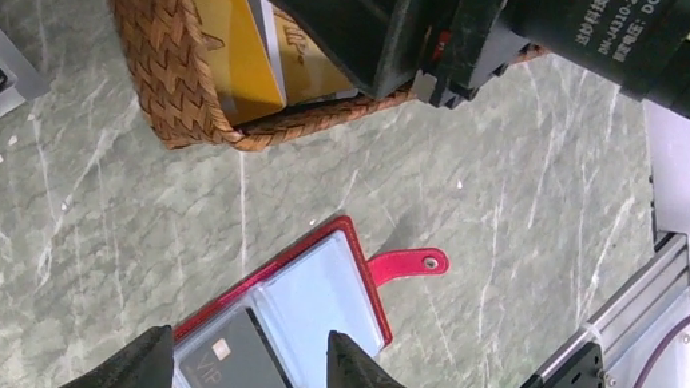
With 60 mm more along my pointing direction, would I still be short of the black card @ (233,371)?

Yes.

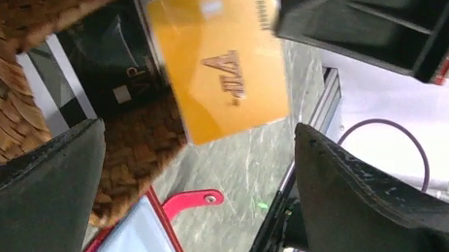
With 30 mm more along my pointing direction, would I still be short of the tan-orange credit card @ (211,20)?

Yes.

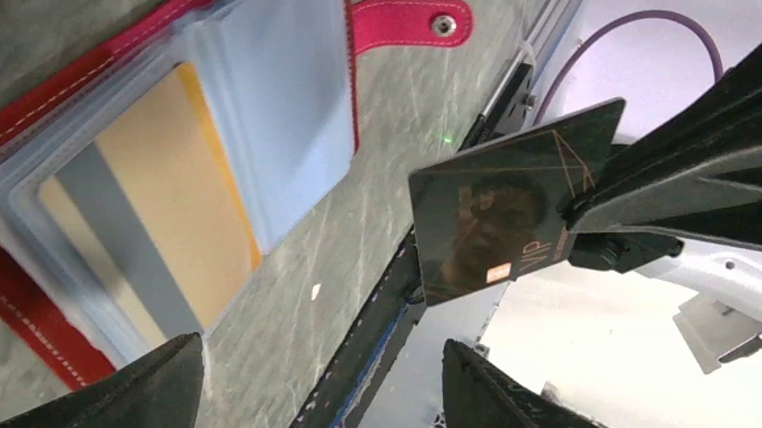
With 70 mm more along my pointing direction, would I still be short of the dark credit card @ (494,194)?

No.

